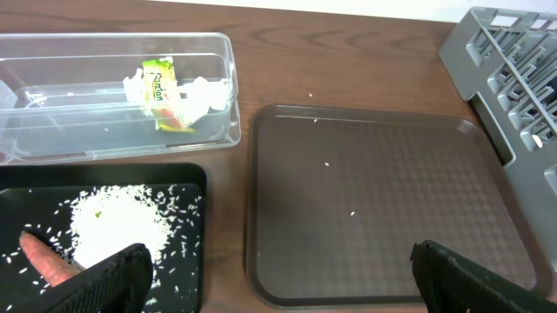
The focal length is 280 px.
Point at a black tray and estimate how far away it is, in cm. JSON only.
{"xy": [376, 182], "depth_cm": 42.7}
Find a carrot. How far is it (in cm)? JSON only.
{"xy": [53, 268], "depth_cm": 29.8}
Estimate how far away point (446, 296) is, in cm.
8.0
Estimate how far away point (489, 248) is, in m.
0.392
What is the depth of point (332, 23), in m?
0.636
